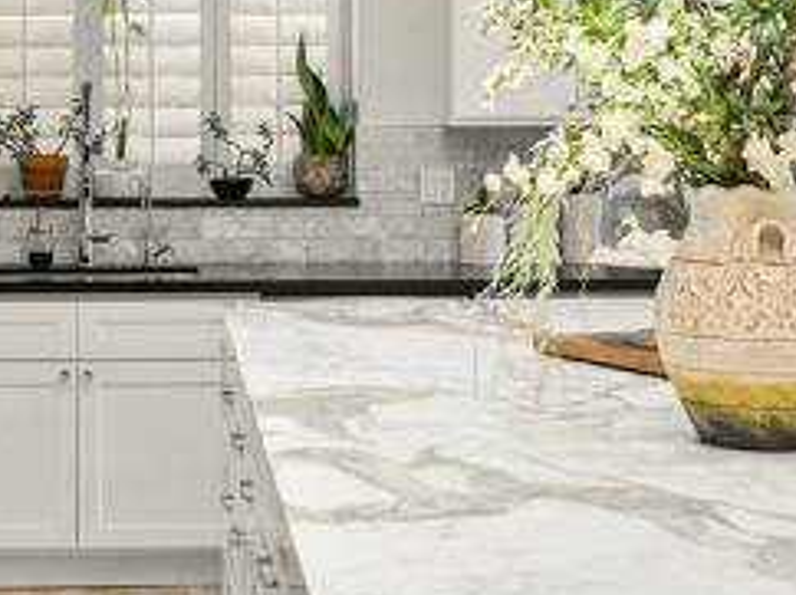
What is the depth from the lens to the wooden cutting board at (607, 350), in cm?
269.5
